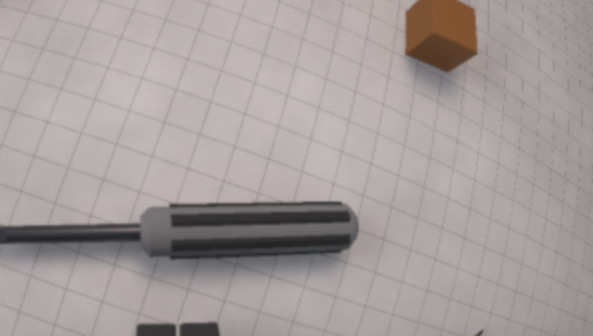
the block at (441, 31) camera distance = 18.7 centimeters
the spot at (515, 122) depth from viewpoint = 22.7 centimeters
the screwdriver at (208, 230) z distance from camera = 14.5 centimeters
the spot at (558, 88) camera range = 24.8 centimeters
